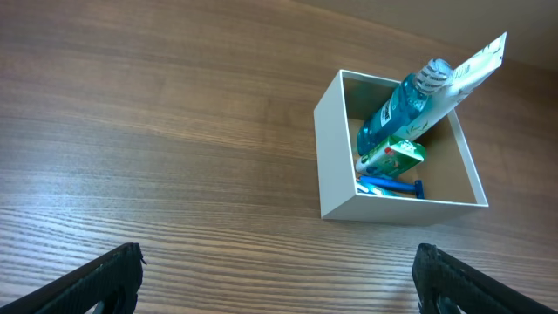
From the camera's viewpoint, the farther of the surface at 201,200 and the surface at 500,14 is the surface at 500,14.
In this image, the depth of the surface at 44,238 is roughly 30.1 centimeters.
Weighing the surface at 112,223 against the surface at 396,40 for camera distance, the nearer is the surface at 112,223.
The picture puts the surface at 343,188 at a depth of 33.9 centimeters.
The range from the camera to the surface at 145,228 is 33.1 centimeters.
